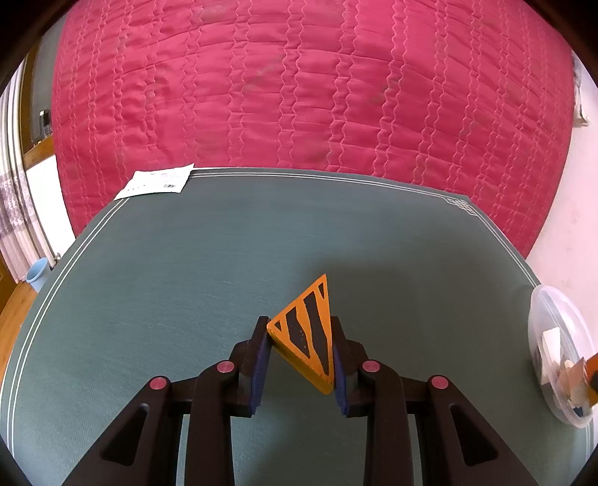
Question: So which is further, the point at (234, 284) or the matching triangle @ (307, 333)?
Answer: the point at (234, 284)

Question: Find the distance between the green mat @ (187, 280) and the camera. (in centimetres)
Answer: roughly 19.6 cm

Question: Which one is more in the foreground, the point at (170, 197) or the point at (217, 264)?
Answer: the point at (217, 264)

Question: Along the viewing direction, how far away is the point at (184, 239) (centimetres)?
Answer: roughly 24.1 cm

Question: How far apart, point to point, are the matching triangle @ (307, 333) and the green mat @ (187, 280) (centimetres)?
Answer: roughly 14.7 cm

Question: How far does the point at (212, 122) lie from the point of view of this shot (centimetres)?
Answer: roughly 36.9 cm

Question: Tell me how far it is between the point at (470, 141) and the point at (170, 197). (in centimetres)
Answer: roughly 63.3 cm

